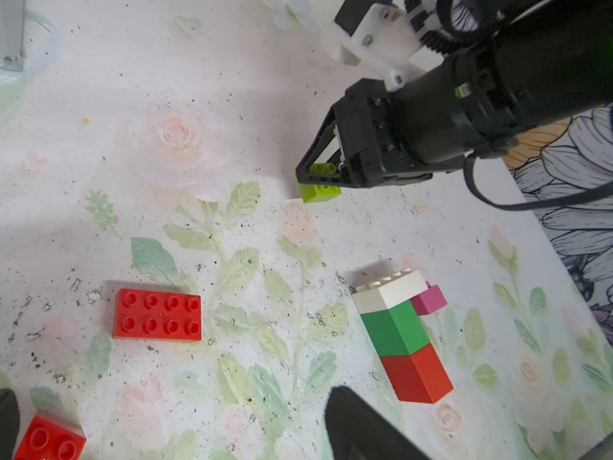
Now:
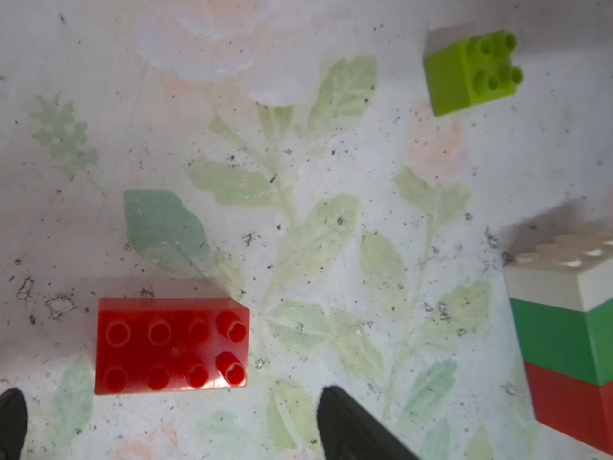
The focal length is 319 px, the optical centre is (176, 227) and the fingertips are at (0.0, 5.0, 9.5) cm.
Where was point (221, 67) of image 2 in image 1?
[180, 183]
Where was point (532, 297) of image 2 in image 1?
[367, 309]
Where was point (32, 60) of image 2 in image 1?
[88, 174]
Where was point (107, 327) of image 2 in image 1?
[125, 295]
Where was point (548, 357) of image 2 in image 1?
[387, 347]
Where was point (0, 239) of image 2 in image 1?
[64, 257]
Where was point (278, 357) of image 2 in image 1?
[221, 339]
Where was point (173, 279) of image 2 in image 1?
[157, 286]
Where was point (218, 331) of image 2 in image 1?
[184, 305]
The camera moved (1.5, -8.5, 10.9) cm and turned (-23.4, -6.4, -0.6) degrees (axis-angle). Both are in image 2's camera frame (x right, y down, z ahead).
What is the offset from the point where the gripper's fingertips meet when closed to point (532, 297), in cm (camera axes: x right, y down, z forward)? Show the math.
In image 1: (367, 309)
Lens distortion: small
Without the rotation = (367, 309) rotated by (23.4, 6.4, 0.6) degrees = (414, 180)
Shift in x = 414 - 532 = -118 px
Pixels from centre = 414 - 176 = 238 px
Depth = (focal length * move right - pixels from centre * move ahead) / shift = (319 * 1.5 - 238 * 10.9) / (-118) = (478.5 - 2594.2) / (-118) = -2115.7 / (-118) = 17.9 cm
Right of the camera ~ 20.0 cm
Down from the camera ~ 3.7 cm
Offset = (right, down, depth) - fingertips = (20.0, 3.7, 17.9) - (0.0, 5.0, 9.5) = (20.0, -1.3, 8.4) cm
Between the fingers? no
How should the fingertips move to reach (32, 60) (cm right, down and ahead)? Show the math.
In image 1: (88, 174)
Lens distortion: small
Without the rotation = (88, 174) rotated by (23.4, 6.4, 0.6) degrees = (116, 24)
Shift in x = 116 - 32 = 84 px
Pixels from centre = 116 - 176 = -60 px
Depth = (focal length * move right - pixels from centre * move ahead) / shift = (319 * 1.5 - (-60) * 10.9) / 84 = (478.5 - (-654)) / 84 = 1132.5 / 84 = 13.5 cm
Right of the camera ~ -6.1 cm
Down from the camera ~ -6.6 cm
Offset = (right, down, depth) - fingertips = (-6.1, -6.6, 13.5) - (0.0, 5.0, 9.5) = (-6.1, -11.6, 4.0) cm
Between the fingers? no
